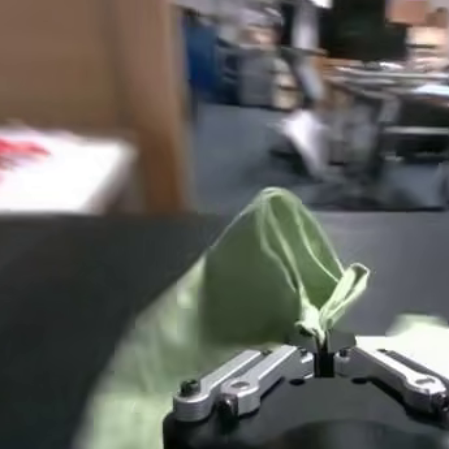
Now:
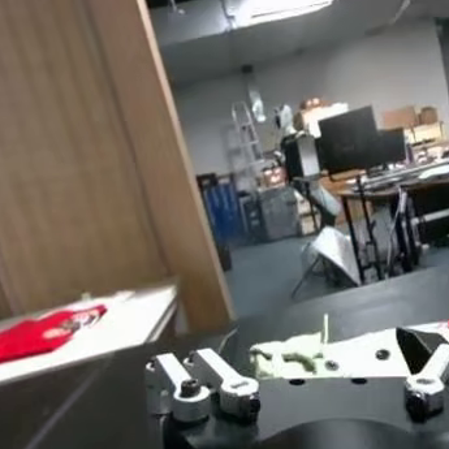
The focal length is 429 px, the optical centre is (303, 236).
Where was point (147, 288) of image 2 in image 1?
[95, 135]
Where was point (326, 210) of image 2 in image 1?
[308, 91]
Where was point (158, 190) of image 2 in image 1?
[127, 22]
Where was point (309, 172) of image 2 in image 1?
[302, 45]
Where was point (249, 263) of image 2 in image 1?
[215, 122]
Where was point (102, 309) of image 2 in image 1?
[40, 149]
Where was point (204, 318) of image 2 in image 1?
[154, 183]
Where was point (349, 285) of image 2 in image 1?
[312, 179]
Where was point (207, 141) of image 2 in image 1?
out of view
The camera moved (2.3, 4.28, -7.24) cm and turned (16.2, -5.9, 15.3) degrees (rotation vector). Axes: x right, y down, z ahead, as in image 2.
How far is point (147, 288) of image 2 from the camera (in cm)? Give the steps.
In image 1: (95, 135)
Lens distortion: small
Corrected for the turn = (95, 135) rotated by (-16.2, 5.9, -15.3) degrees = (146, 308)
Parallax in y = 308 − 288 = 20 px
Pixels from centre = 308 − 236 = 72 px
Depth = (focal length × move down − pixels from centre × move ahead) / parallax = (429 × 4.28 − 72 × (-7.24)) / 20 = (1836.12 − (-521.28)) / 20 = 2357.4 / 20 = 117.9 cm
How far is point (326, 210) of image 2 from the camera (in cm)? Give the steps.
In image 1: (308, 91)
Lens distortion: small
Corrected for the turn = (308, 91) rotated by (-16.2, 5.9, -15.3) degrees = (330, 214)
Parallax in x = 330 − 326 = 4 px, too small to triangulate
Estimated depth ≈ 410.7 cm
